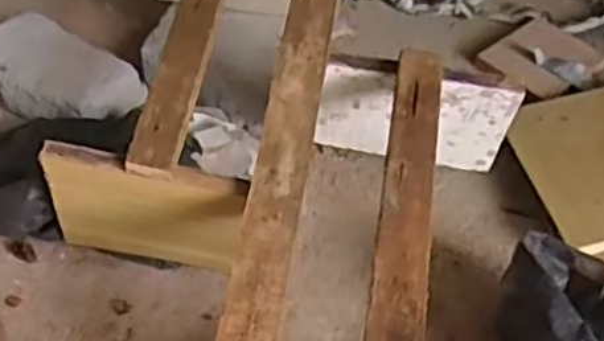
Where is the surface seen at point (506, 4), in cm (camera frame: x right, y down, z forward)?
(29.1, -23.8, 120.1)

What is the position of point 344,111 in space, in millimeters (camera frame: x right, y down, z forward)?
(46, -66, 910)

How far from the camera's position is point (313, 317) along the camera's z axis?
2.866 feet

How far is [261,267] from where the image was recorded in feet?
2.279

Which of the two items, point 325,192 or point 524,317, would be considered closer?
point 524,317

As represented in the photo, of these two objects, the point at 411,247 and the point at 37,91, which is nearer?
the point at 411,247

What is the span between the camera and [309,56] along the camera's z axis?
824 millimetres

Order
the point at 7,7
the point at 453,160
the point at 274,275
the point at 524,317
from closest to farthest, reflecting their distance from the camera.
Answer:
1. the point at 274,275
2. the point at 524,317
3. the point at 453,160
4. the point at 7,7

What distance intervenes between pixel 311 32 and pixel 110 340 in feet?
1.273

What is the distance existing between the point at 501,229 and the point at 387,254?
278mm

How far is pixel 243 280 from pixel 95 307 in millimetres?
252

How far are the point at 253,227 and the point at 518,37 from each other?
1.894 ft

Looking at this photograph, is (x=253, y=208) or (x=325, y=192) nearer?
(x=253, y=208)

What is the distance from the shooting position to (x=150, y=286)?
878mm

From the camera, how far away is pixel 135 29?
1.130m

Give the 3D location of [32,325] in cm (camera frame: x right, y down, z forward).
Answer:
(-29.3, 16.9, 84.0)

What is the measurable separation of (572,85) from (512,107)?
0.253 metres

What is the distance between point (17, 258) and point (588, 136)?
0.687 m

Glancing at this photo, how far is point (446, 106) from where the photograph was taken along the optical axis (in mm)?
887

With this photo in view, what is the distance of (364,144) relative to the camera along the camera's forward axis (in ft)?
3.045

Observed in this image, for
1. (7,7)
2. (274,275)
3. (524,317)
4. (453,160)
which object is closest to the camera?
(274,275)

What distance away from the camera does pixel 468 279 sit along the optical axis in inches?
35.48

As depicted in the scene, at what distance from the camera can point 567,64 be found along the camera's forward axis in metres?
1.087
